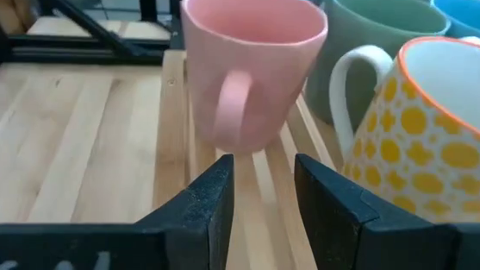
Input: Which way should you move, and how far in each direction, so you point directly at the handle seen at (370, 53)? (Unit: metres)
Output: Right by 0.061 m; up by 0.034 m.
Input: With depth held fixed, what translation aligns the gripper with the green mug? (Unit: metres)
Output: Right by 0.109 m; up by 0.059 m.
